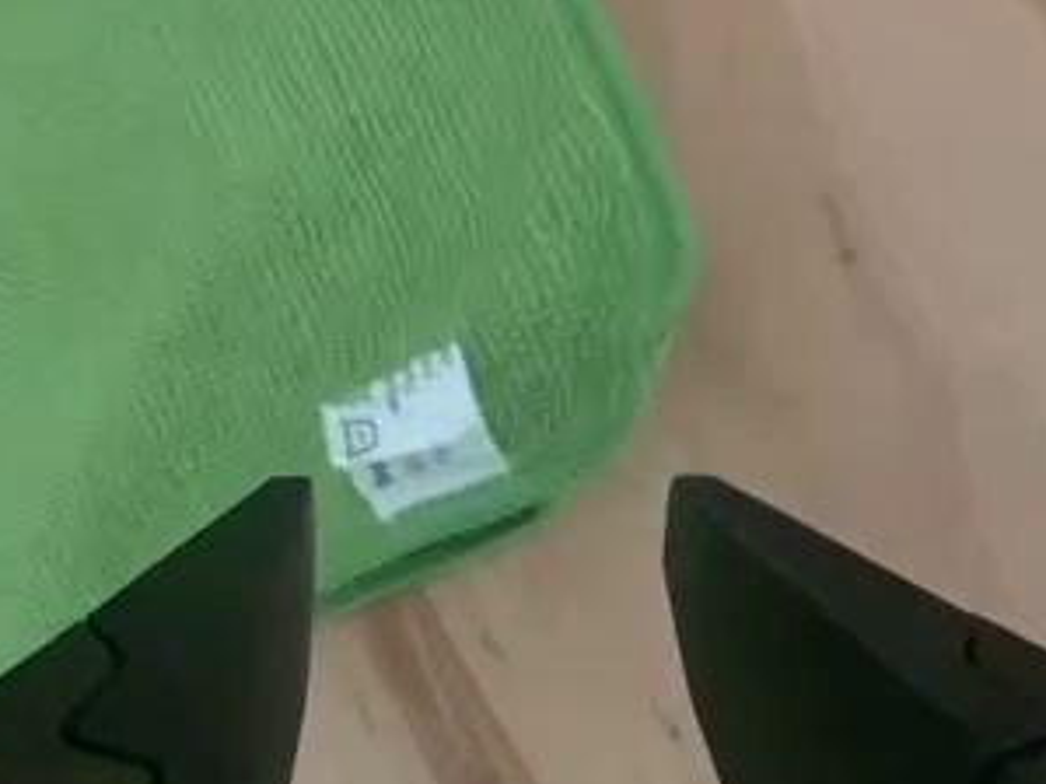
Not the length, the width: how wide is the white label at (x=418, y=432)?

1.0 in.

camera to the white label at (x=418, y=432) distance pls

6.9 in.

